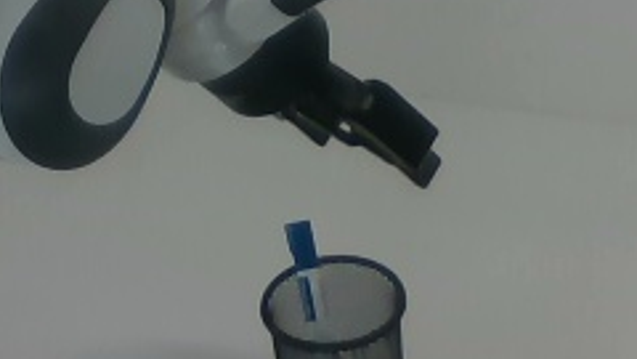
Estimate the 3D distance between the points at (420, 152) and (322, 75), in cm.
7.3
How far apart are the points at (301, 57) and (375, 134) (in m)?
0.059
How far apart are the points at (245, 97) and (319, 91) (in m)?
0.043
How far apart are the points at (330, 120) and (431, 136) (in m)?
0.057
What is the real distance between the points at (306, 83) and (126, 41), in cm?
16.0
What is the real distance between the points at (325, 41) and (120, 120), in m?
0.172
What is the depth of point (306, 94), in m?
0.880
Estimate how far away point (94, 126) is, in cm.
74.6
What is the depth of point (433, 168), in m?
0.943
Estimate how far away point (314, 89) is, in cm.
88.1
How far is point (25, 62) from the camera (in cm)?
72.4
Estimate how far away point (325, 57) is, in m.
0.881
